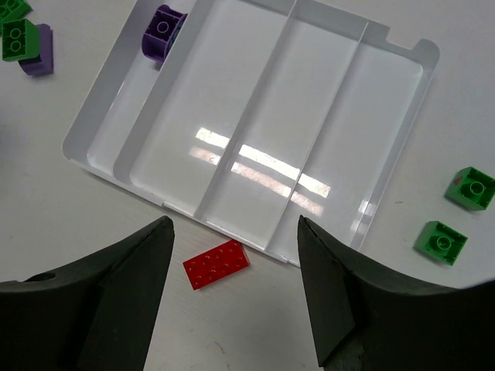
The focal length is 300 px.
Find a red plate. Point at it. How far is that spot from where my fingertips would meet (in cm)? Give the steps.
Where the fingertips would meet: at (234, 223), depth ≈ 14.9 cm
Red plate: at (215, 265), depth ≈ 31.5 cm
Ahead = object depth - fingertip depth = 31.5 - 14.9 = 16.6 cm
Right of the fingertips ≈ -2.7 cm
Down from the fingertips ≈ 6.2 cm
Straight-line distance = √(ahead² + right² + down²) = √(16.6² + (-2.7)² + 6.2²) = 17.9 cm
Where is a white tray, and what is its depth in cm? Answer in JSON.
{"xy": [325, 116], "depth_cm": 33.5}
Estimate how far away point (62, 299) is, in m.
0.06
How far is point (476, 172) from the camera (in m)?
0.29
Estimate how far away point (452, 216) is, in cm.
31.2
